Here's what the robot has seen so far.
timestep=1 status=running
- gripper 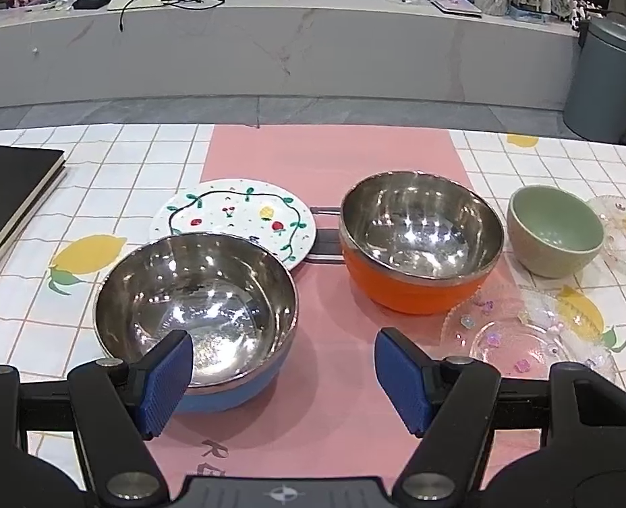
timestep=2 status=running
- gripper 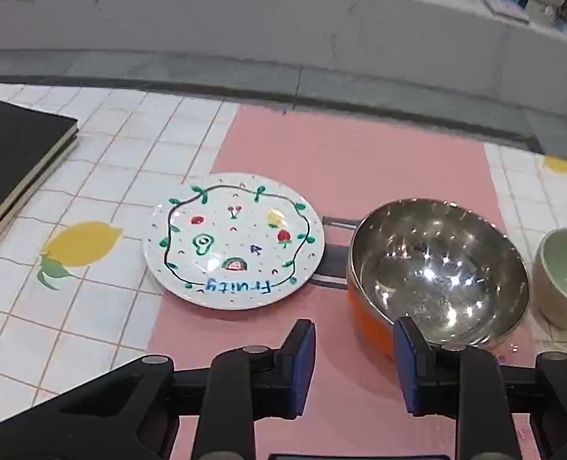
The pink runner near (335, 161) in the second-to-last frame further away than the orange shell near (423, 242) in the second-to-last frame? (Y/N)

Y

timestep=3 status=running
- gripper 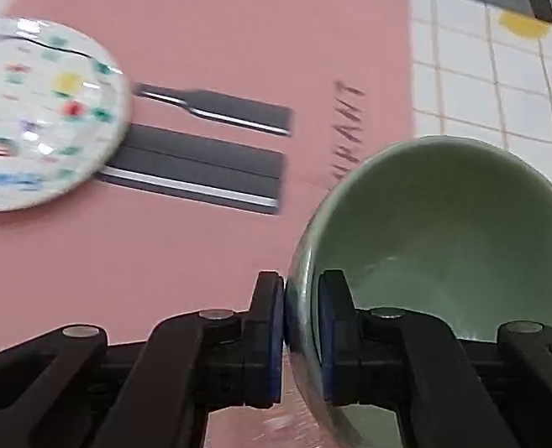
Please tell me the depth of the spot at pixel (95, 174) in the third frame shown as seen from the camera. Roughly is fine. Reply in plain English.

Somewhere near 35cm.

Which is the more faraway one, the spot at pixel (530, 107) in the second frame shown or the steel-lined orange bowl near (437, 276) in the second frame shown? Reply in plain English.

It's the spot at pixel (530, 107) in the second frame shown.

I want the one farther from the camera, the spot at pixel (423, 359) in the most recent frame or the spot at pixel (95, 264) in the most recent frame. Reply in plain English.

The spot at pixel (95, 264) in the most recent frame is the more distant one.

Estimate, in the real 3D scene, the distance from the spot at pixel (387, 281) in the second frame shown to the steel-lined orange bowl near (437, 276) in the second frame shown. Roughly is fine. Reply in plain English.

~4cm

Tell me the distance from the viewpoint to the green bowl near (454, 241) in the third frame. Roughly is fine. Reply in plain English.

The depth is 19cm.

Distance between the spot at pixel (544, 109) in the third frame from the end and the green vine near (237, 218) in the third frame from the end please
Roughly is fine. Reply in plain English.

~159cm

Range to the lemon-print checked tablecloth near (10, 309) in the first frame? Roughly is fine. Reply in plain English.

Approximately 37cm.

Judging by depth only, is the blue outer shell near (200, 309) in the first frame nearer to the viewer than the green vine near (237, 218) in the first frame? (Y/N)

Y

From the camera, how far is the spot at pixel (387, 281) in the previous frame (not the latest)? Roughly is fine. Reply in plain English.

Roughly 32cm from the viewpoint.

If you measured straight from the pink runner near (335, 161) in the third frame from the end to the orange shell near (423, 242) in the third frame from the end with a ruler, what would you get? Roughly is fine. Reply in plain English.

They're about 19cm apart.

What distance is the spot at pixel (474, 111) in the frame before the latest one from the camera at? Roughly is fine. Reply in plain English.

Its depth is about 140cm.

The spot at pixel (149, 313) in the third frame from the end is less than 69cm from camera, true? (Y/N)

Y

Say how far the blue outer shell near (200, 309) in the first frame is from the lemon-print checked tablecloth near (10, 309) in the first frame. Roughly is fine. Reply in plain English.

It comes to 18cm.

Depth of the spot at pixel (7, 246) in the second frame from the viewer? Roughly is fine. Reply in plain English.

The depth is 36cm.

